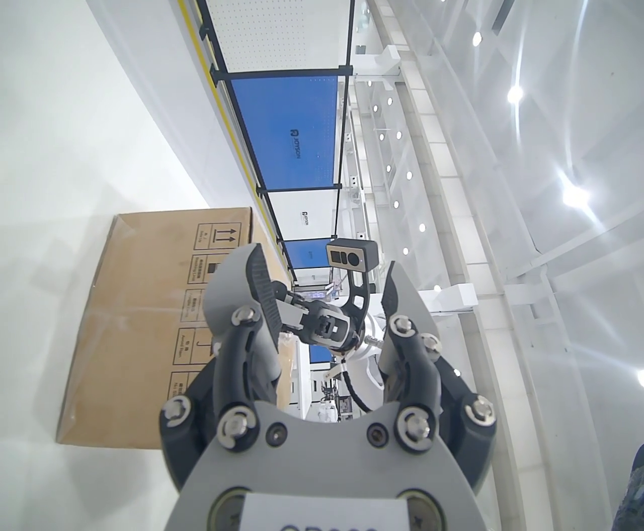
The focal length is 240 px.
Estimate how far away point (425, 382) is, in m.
0.068
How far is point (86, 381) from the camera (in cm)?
19.6
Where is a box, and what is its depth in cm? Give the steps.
Location: (144, 334)
Edges: (143, 448), (213, 209)
Span in the image = √((213 - 143)² + (448 - 209)²) = 249 px
Actual span ≈ 22.7 cm
Distance from the camera = focal length · actual span / span in the image = 240 · 22.7 / 249 = 21.9 cm
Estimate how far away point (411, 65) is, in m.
7.228
